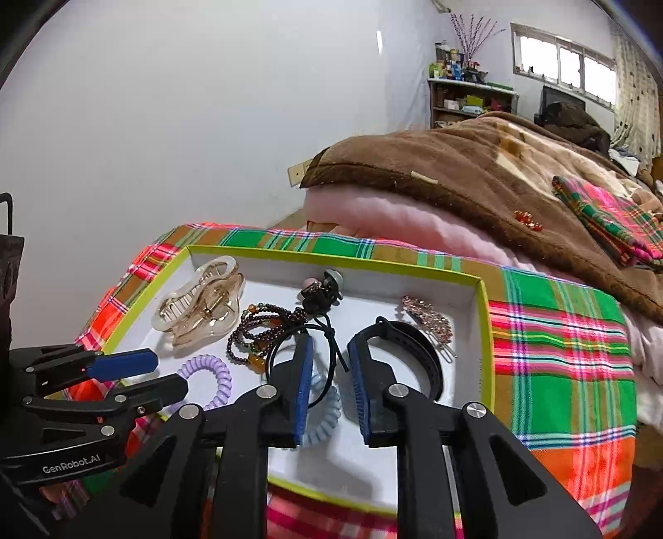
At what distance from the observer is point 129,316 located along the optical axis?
7.09 inches

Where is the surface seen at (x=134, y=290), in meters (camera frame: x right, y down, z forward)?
(-0.242, 0.014, 0.251)

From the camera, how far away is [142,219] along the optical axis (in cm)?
67.6

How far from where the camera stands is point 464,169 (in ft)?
1.128

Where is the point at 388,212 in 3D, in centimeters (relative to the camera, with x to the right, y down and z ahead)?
(7.9, -8.8, 33.0)

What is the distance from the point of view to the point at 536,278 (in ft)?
0.599

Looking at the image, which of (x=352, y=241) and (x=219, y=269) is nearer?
(x=219, y=269)

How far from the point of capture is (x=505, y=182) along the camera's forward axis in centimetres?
35.7

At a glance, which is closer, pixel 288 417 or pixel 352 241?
pixel 288 417

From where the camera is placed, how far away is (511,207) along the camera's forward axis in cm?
32.4

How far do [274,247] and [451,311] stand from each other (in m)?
0.183

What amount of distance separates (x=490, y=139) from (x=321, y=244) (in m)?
0.561

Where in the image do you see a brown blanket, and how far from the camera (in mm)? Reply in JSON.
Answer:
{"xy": [476, 166], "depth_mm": 356}

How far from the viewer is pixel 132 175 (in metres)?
0.586

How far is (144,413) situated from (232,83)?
1.004 m

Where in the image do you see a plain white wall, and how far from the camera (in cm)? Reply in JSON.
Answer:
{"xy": [186, 124], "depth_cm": 64.5}

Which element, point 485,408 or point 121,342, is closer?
point 485,408

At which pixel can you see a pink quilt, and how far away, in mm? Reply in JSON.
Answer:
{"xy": [393, 220], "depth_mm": 327}

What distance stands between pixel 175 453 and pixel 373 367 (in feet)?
0.252

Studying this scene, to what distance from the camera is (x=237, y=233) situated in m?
0.295
